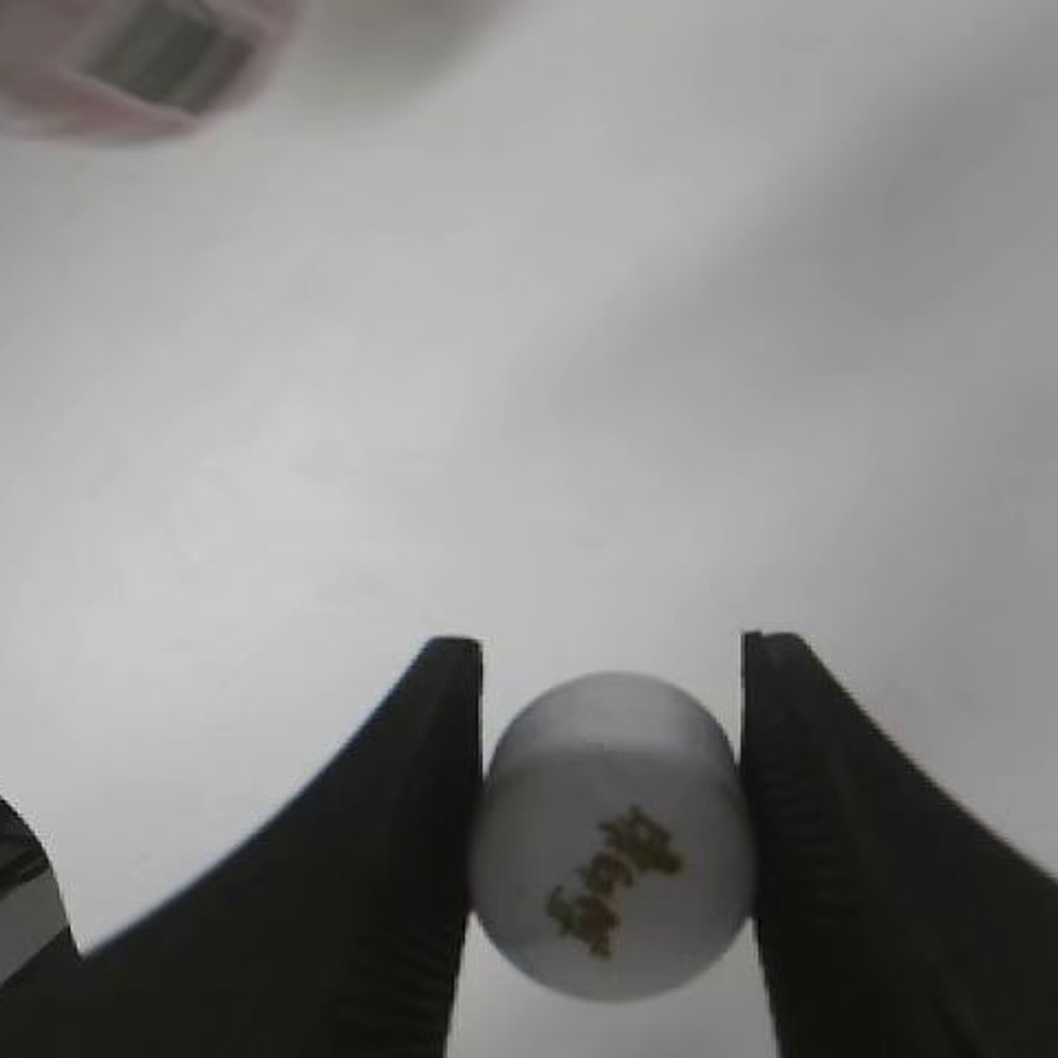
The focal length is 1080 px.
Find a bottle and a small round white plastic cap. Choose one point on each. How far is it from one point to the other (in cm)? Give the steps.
Bottle: at (177, 49), depth: about 22.7 cm
Small round white plastic cap: at (613, 843), depth: about 10.4 cm
Offset across the image: about 15.6 cm
Depth offset = 22.7 - 10.4 = 12.3 cm
Distance = sqrt(offset across the image^2 + depth offset^2) = sqrt(15.6^2 + 12.3^2) = 19.9 cm
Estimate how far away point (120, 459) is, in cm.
27.5
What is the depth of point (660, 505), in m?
0.270
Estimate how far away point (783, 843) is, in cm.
9.5
